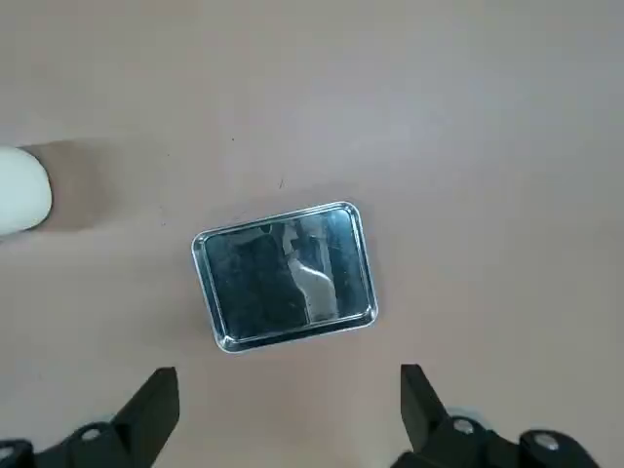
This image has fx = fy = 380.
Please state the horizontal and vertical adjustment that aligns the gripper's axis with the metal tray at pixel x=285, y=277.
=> Move the gripper 38 millimetres to the left and 63 millimetres down.
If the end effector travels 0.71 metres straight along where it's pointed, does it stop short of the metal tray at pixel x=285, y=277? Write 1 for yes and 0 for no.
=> 0
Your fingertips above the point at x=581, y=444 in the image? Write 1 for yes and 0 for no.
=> 1.
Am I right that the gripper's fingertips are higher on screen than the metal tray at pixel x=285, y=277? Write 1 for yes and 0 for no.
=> 0.
